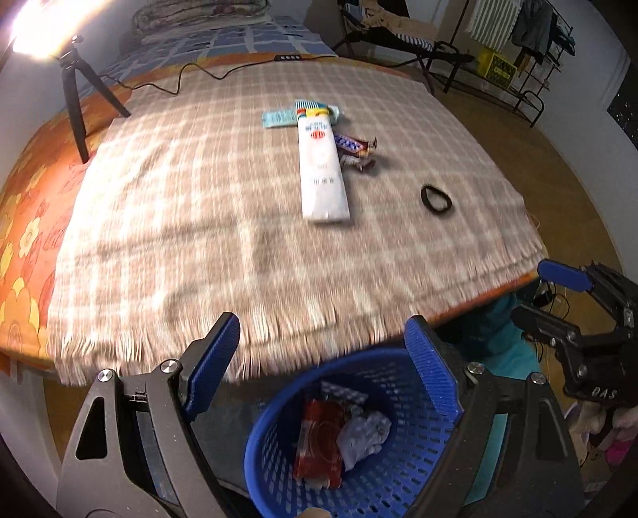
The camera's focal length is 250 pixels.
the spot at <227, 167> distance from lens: 23.0 centimetres.
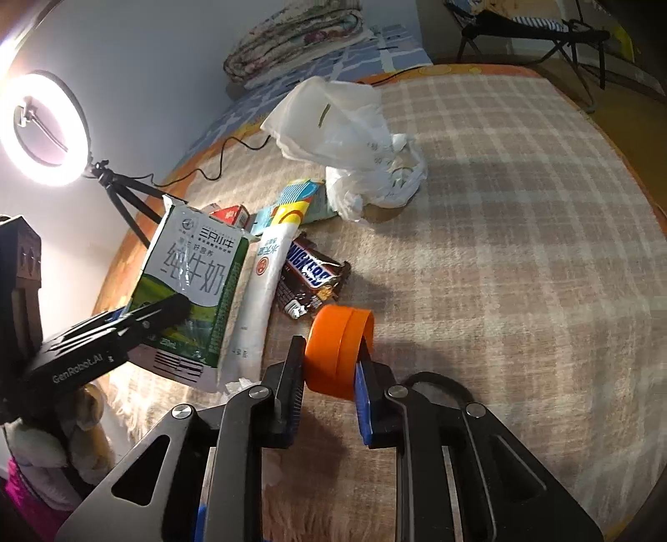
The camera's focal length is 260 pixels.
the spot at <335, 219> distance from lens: 20.7 centimetres.
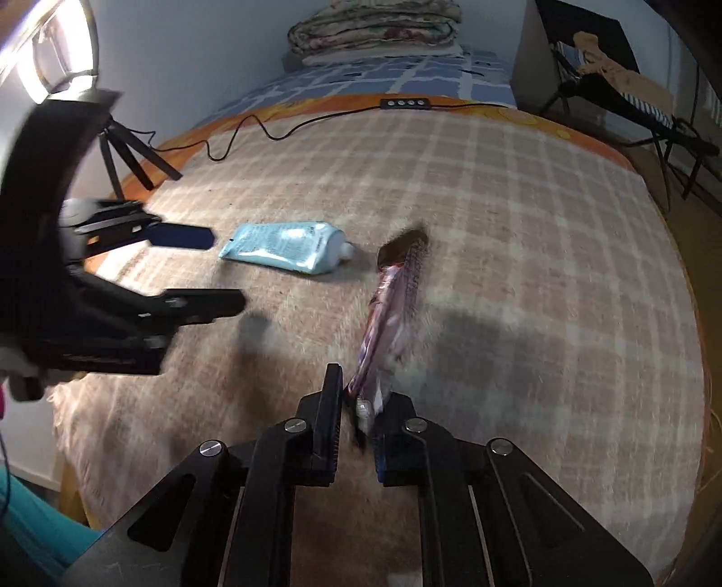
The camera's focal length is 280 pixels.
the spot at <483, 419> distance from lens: 10.9 centimetres.
